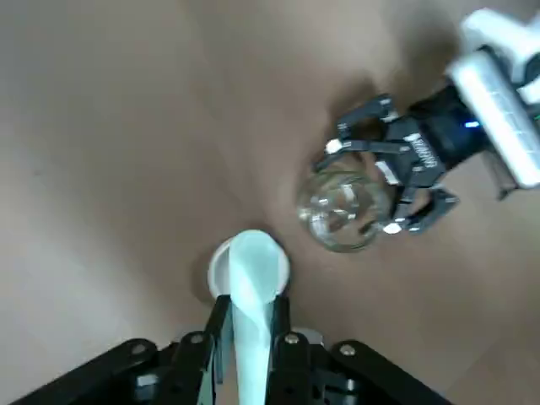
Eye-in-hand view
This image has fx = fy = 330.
- Is the green spoon at pixel [253, 278] nearer to the point the photo was taken from than the spot at pixel [76, 213]?
- Yep.
- Tell me the distance from the viewpoint to the spot at pixel [158, 20]. Reply in plain English.
- 29.7 centimeters from the camera.
- what is the distance from camera to the spot at pixel [450, 223] minus the distance to the spot at pixel [254, 315]
Reply in plain English.
- That's about 29.8 centimeters.
- Tell me how far into the scene the spot at pixel [139, 40] sits, measured from the camera. Reply in plain English.
- 29.6 centimeters from the camera.
- Estimate how far from the lens the spot at pixel [161, 218] is. Reply in plain English.
- The spot at pixel [161, 218] sits about 32.8 centimeters away.
